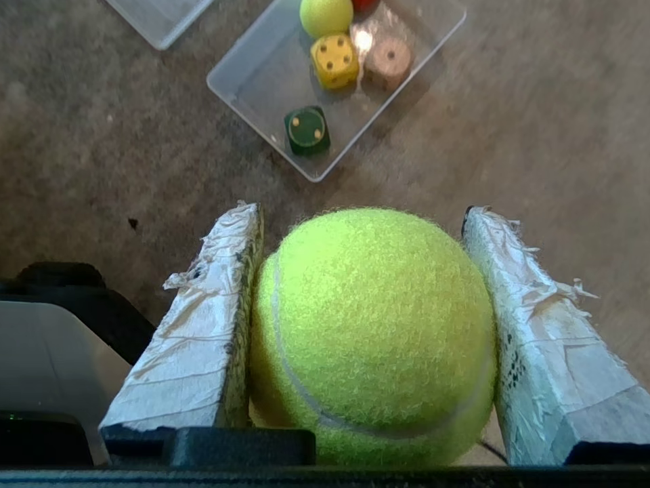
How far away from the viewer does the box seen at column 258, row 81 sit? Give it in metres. Estimated at 0.580 metres.
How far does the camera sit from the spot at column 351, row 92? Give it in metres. The camera is 0.580 metres from the spot at column 351, row 92.
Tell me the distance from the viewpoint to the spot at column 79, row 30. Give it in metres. I'd estimate 0.580 metres.
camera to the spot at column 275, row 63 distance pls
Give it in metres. 0.578 metres.
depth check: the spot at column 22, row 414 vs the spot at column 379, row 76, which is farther The spot at column 379, row 76 is the more distant one.
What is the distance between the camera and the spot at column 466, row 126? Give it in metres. Close to 0.584 metres.
